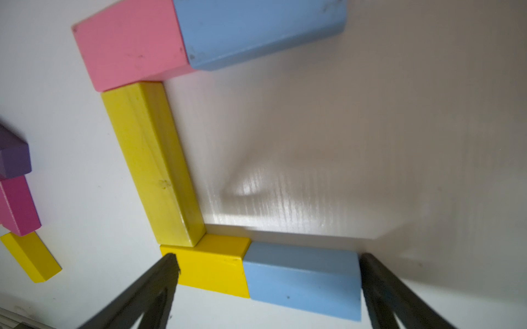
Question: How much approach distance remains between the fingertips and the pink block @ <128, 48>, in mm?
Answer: about 31 millimeters

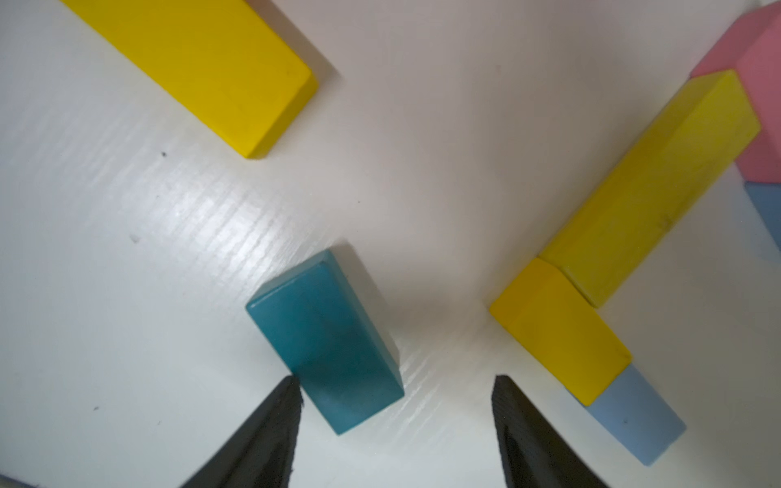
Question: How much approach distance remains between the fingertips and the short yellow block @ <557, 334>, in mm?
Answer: about 21 millimeters

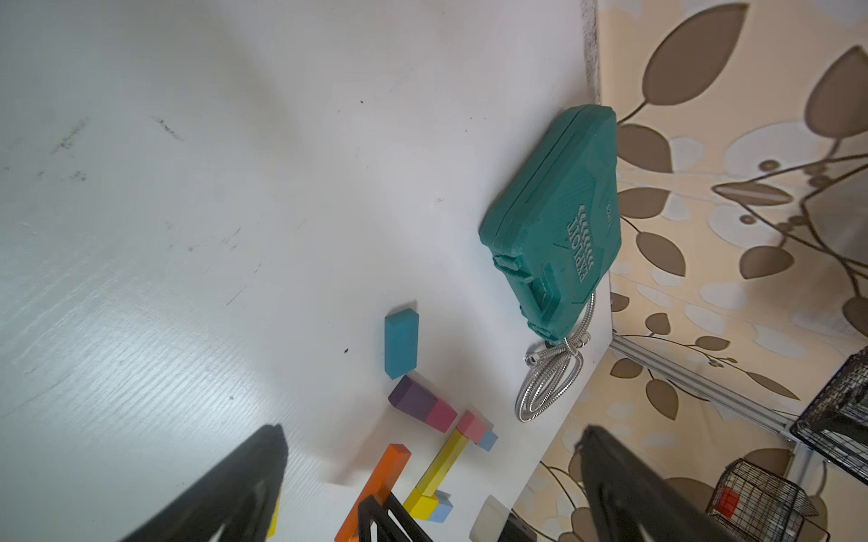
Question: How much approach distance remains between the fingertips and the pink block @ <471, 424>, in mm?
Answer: about 227 millimeters

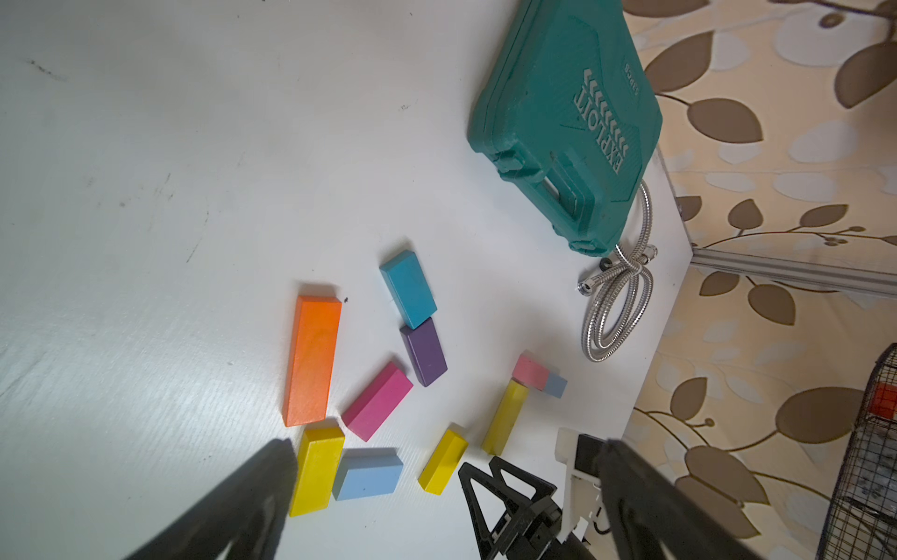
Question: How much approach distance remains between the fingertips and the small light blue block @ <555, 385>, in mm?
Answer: about 274 millimeters

